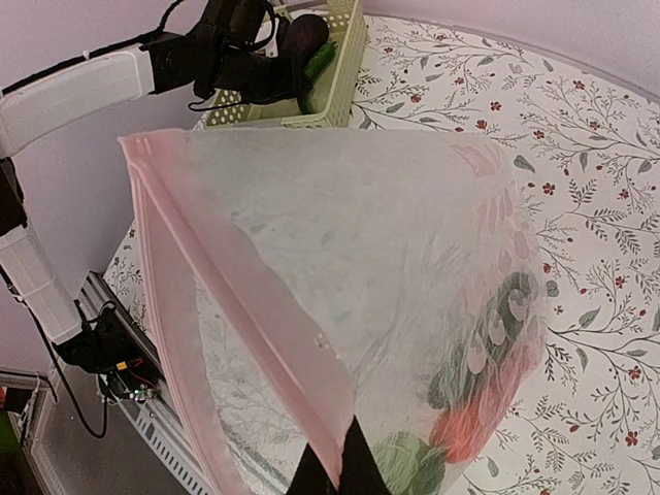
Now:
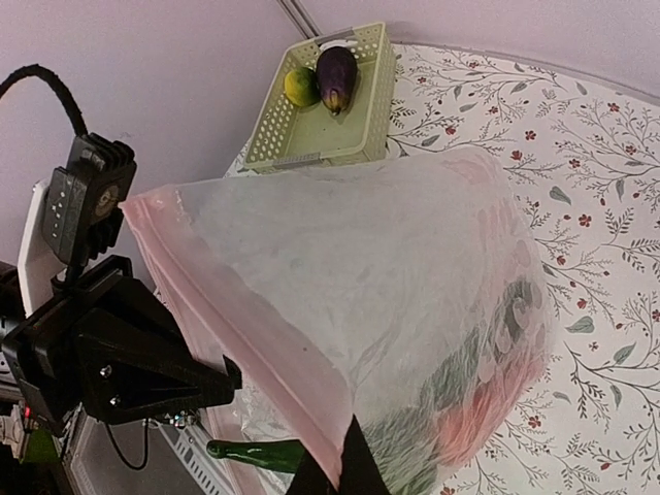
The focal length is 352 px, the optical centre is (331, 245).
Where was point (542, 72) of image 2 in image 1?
[510, 48]
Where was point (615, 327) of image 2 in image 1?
[579, 292]
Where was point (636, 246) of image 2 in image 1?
[599, 216]
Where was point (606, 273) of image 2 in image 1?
[570, 240]
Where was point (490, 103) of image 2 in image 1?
[456, 74]
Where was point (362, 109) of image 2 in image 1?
[328, 77]
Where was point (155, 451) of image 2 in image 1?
[115, 428]
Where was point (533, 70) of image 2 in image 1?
[500, 46]
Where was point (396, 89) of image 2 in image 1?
[363, 58]
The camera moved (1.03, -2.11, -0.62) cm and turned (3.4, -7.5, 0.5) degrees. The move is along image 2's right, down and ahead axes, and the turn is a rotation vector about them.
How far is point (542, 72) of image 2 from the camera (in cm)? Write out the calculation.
Match in image 1: (510, 48)
Lens distortion: too large to triangulate
Estimated depth ≈ 43.1 cm
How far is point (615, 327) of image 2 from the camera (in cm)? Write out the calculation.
Match in image 1: (579, 292)
Lens distortion: too large to triangulate
Estimated depth ≈ 28.7 cm
